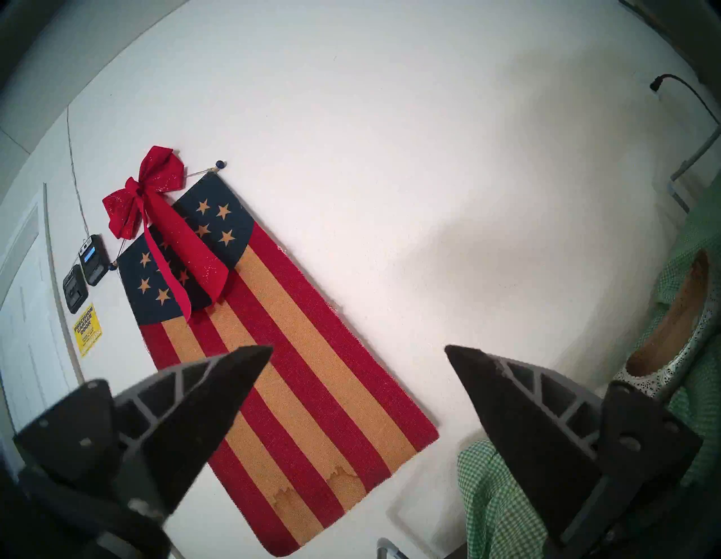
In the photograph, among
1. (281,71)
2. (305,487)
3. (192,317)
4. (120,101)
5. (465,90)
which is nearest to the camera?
(305,487)

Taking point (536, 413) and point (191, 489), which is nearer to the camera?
point (536, 413)

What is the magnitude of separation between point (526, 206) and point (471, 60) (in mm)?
432

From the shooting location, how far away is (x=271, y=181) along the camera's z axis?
0.584m

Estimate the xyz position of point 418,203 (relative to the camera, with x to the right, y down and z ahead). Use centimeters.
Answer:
(11.5, -14.3, 52.0)

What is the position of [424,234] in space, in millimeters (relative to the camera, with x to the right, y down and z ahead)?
(123, -80, 501)

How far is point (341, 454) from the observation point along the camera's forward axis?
0.413 m

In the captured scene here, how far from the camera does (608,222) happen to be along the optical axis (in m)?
0.456

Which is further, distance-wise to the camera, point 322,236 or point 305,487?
point 322,236

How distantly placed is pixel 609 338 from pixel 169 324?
820mm

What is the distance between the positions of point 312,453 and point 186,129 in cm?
84.5

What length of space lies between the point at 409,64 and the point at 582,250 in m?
0.590

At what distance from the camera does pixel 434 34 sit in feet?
2.142

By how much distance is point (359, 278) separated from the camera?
1.626 ft

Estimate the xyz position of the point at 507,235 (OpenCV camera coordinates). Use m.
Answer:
(0.269, -0.076, 0.479)

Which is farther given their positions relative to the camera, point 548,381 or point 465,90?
point 465,90

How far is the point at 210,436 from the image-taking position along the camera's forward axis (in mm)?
76

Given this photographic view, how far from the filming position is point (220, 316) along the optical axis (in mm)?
502

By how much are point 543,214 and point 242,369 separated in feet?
1.863

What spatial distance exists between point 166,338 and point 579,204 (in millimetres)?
852

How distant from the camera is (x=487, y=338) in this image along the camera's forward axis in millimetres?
436

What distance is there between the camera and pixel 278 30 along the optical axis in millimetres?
755

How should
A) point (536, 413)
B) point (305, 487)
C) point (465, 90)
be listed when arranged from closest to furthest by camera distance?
1. point (536, 413)
2. point (305, 487)
3. point (465, 90)
